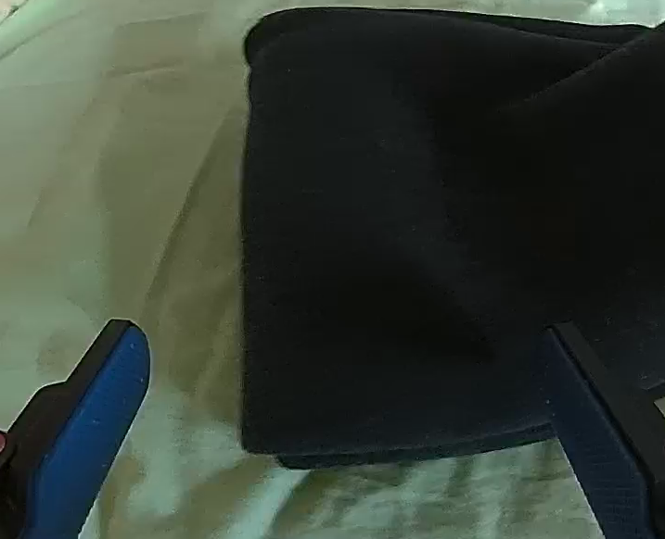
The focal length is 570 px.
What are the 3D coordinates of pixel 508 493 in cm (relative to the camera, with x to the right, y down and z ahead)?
(5.1, 6.9, 15.7)

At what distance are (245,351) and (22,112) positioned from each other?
0.223 meters

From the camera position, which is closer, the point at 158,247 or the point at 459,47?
the point at 459,47

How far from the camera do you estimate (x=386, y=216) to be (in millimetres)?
155

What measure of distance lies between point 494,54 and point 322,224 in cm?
8.3

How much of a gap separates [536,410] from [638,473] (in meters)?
0.064

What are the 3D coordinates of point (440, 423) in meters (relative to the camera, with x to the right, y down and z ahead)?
(0.026, 0.039, 0.136)

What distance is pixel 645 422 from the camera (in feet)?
0.264

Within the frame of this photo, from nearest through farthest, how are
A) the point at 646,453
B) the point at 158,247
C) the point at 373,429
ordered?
the point at 646,453 → the point at 373,429 → the point at 158,247

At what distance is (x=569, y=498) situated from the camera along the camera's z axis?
15.2 cm

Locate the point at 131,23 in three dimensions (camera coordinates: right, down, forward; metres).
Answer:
(-0.125, -0.147, 0.310)

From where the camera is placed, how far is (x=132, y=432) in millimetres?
177

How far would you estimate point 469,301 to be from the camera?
144 mm

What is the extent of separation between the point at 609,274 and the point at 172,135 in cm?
19.7

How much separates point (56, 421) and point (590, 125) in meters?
0.151

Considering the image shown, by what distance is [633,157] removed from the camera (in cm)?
14.3

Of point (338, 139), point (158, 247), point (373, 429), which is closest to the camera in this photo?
point (373, 429)

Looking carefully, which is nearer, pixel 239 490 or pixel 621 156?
pixel 621 156

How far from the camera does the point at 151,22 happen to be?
0.306m

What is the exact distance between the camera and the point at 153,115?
26.2 cm

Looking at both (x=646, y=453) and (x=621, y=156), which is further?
(x=621, y=156)

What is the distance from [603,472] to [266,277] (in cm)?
10.0

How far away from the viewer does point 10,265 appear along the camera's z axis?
221mm
